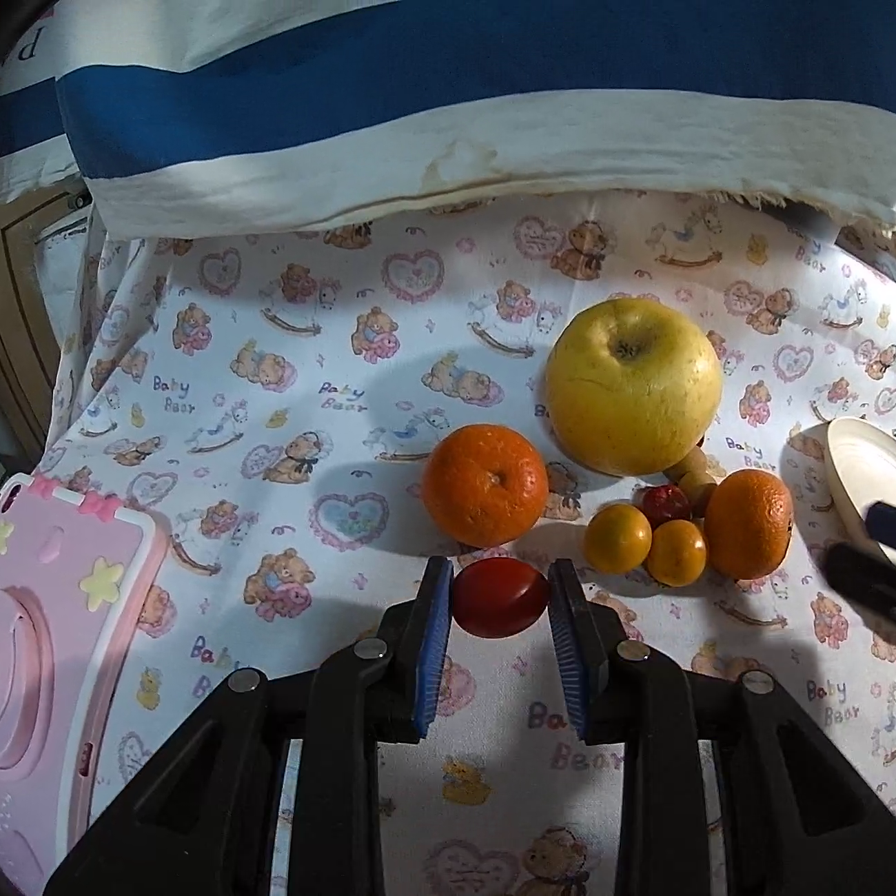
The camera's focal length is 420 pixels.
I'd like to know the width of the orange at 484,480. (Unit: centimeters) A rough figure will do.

5

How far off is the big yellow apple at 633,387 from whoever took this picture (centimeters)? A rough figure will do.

16

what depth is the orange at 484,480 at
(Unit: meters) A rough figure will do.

0.15

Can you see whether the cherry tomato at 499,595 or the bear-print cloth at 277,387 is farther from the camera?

bear-print cloth

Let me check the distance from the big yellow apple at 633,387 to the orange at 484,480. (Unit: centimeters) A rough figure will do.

7

